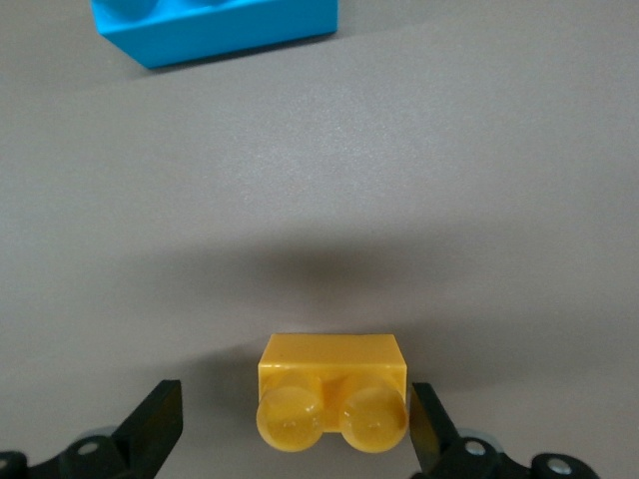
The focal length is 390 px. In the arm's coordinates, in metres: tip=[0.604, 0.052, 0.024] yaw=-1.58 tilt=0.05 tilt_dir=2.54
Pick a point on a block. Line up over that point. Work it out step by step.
Block: pixel (324, 383)
Spot straight below the gripper: (298, 389)
Error right in the image: about 0.011 m
Error up in the image: about -0.001 m
Image right, in the arm's axes = (cos(yaw), sin(yaw)) = (cos(-1.58), sin(-1.58)) = (-0.009, -1.000)
Image up, in the arm's axes = (-sin(yaw), cos(yaw)) = (1.000, -0.009)
Move = error right * image right + error up * image up = 0.011 * (-0.009, -1.000) + (-0.001) * (1.000, -0.009) = (-0.001, -0.011) m
Goal = tip + move = (0.604, 0.052) + (-0.001, -0.011) = (0.603, 0.041) m
Length of the move = sqrt((-0.001)^2 + (-0.011)^2) = 0.011 m
Lined up before the move (within 0.02 m)? 0.011 < 0.02, so yes
